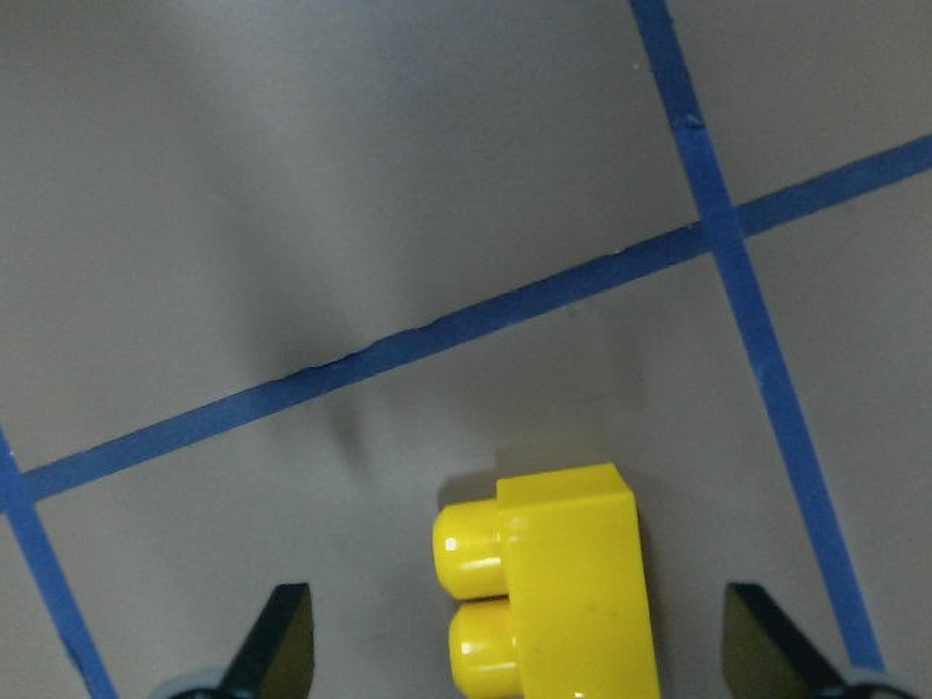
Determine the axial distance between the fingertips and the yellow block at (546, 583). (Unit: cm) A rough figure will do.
3
